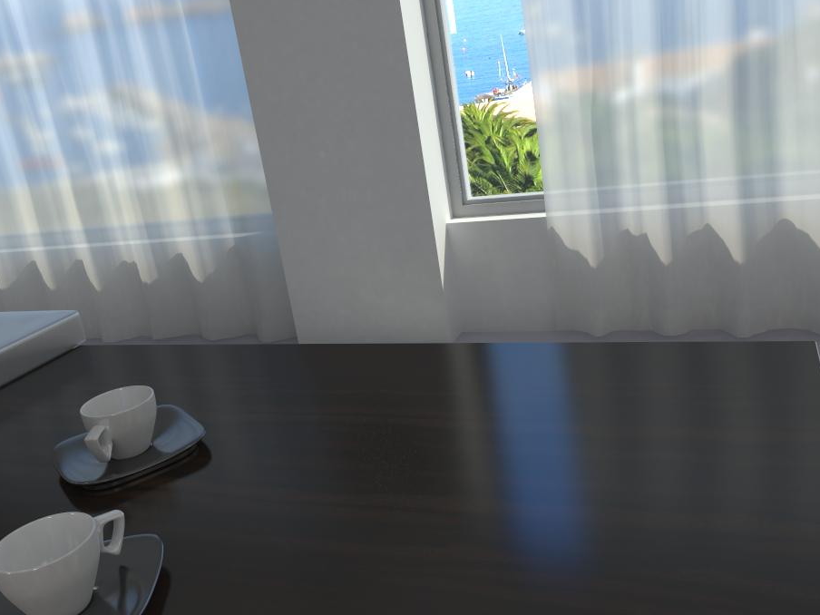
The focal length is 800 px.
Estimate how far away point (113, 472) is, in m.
0.856
